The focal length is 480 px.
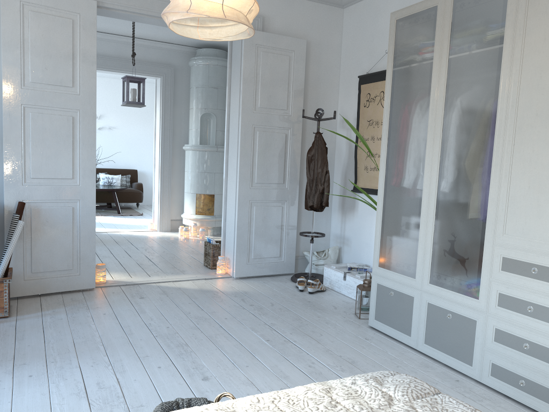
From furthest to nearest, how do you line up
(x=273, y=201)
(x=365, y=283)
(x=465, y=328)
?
(x=273, y=201), (x=365, y=283), (x=465, y=328)

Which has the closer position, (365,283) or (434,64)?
(434,64)

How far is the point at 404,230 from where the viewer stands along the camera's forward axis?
575 centimetres

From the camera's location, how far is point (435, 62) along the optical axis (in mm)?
2848

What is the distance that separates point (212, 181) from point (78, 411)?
5059mm

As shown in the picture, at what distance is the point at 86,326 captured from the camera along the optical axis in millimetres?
3165

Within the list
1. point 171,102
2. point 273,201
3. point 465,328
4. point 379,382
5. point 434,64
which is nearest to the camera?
point 379,382

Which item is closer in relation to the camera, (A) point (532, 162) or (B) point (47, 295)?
(A) point (532, 162)

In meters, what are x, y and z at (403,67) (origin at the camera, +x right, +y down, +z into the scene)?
(1.58, -1.80, 5.81)

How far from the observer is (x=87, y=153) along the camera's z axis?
385 centimetres

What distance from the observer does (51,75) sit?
363cm

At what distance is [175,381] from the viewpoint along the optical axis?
2454 mm

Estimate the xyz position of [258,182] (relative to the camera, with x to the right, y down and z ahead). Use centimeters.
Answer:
(-15, -31, 459)

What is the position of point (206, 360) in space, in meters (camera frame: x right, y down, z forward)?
(-0.39, 0.84, 2.73)

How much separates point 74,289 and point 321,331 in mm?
2084

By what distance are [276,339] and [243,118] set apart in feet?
7.21

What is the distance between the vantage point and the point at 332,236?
5120 millimetres

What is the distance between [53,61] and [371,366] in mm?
3165

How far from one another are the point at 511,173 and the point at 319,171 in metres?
2.19

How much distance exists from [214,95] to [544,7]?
5.20 m

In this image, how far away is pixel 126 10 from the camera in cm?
393

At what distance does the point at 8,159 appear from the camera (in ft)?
11.6

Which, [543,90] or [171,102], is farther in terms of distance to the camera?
[171,102]
